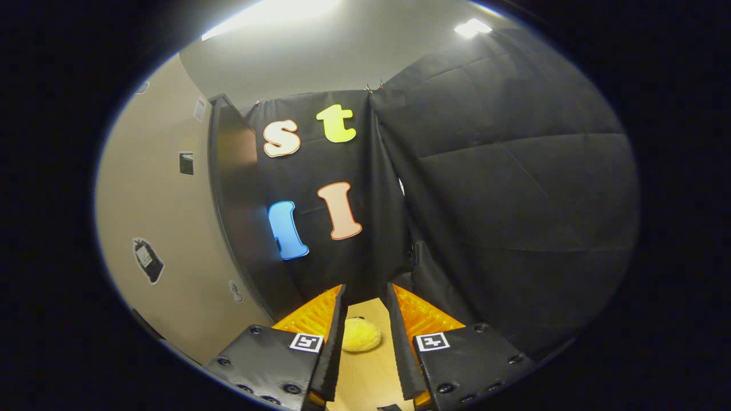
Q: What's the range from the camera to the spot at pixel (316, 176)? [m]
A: Looks like 0.852 m.
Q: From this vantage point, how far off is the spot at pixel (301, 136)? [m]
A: 0.821 m, roughly.
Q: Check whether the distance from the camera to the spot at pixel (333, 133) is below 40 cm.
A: No.
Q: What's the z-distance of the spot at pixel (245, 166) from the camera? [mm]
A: The spot at pixel (245, 166) sits about 379 mm away.
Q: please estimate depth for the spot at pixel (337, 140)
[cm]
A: 89.3 cm.
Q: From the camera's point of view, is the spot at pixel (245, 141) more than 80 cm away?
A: No.
